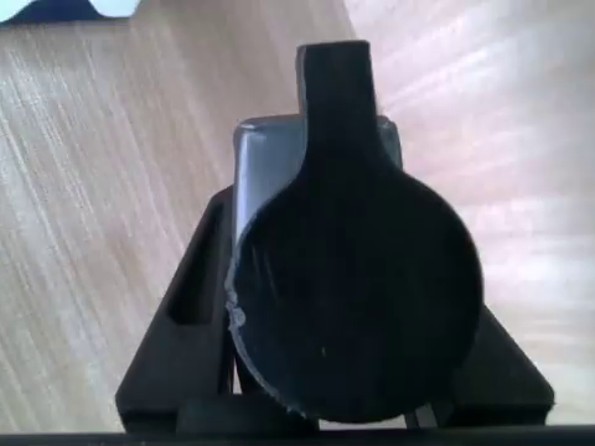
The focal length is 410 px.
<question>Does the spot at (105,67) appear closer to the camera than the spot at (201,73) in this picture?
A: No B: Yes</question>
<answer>B: Yes</answer>
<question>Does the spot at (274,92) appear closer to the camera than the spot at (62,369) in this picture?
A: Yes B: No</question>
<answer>B: No</answer>
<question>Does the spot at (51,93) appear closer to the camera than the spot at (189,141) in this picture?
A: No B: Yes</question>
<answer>B: Yes</answer>
